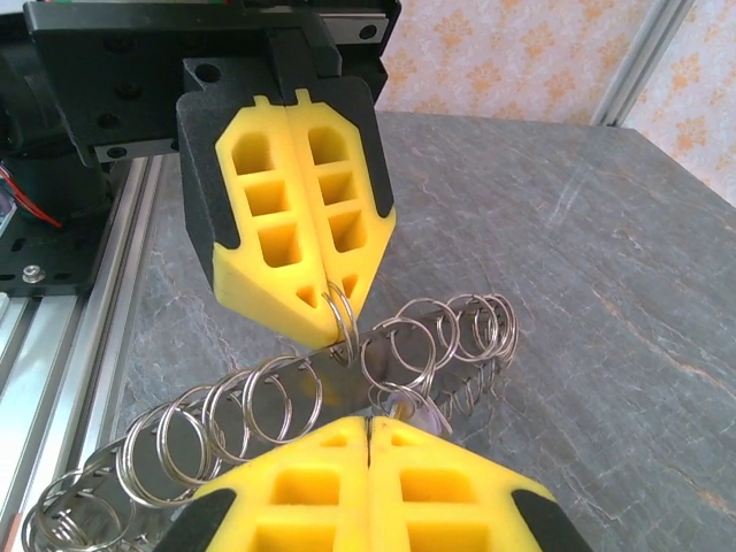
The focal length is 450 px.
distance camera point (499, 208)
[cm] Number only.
49.5
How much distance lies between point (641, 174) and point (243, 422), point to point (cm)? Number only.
67.2
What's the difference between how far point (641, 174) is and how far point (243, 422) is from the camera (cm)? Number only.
50.6
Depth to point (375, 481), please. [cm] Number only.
6.6
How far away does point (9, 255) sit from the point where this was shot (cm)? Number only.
32.2
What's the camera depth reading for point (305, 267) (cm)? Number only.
11.5
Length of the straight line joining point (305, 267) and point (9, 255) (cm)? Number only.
32.1
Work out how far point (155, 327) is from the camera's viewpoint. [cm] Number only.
31.1
